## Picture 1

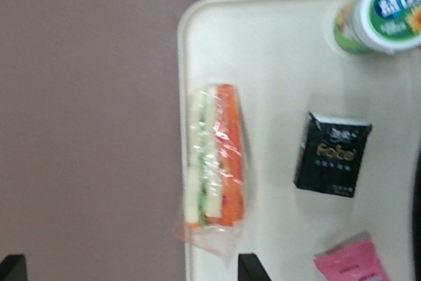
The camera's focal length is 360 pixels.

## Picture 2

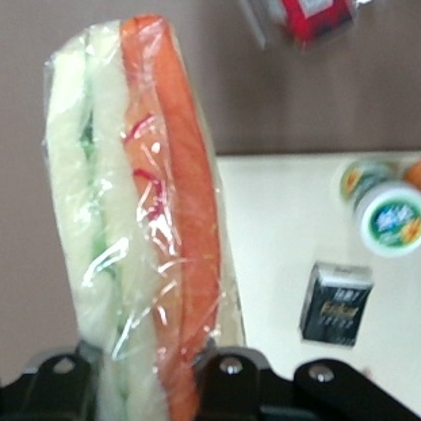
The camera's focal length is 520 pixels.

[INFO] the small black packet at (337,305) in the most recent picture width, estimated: 0.056 metres
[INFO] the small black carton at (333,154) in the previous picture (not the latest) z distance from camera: 0.329 metres
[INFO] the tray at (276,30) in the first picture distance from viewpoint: 0.348 metres
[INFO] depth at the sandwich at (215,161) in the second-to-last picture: 0.366 metres
